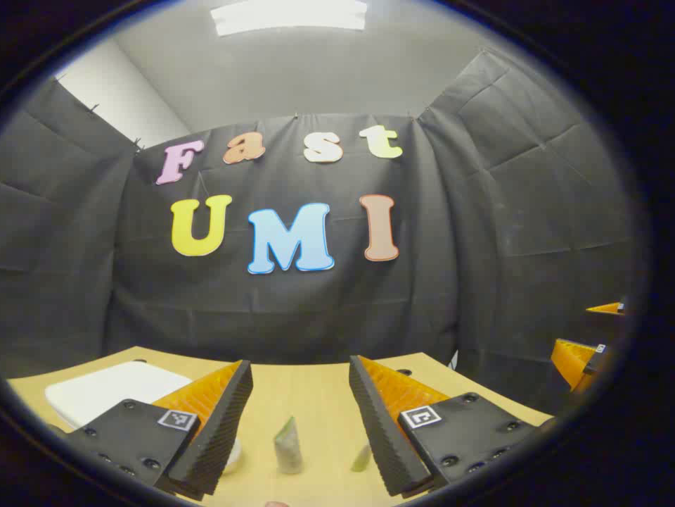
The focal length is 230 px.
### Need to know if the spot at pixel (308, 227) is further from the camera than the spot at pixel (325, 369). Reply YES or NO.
YES

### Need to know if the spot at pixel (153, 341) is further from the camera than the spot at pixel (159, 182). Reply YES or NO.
NO

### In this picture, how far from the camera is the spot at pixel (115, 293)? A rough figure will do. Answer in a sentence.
The distance from the camera to the spot at pixel (115, 293) is 63 centimeters.

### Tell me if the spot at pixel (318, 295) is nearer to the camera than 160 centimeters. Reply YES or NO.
YES

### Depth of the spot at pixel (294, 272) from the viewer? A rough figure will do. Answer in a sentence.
From the lens, the spot at pixel (294, 272) is about 78 centimeters away.

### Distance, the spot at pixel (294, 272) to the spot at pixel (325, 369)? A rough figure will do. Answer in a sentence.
The segment joining the spot at pixel (294, 272) and the spot at pixel (325, 369) has a length of 40 centimeters.

